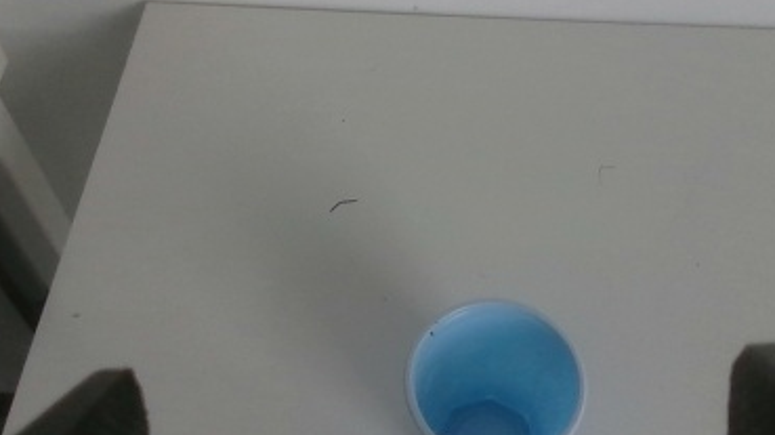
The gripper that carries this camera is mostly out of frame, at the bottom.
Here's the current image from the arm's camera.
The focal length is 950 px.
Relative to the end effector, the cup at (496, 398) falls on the right.
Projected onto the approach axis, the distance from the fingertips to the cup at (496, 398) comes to 0.289m.
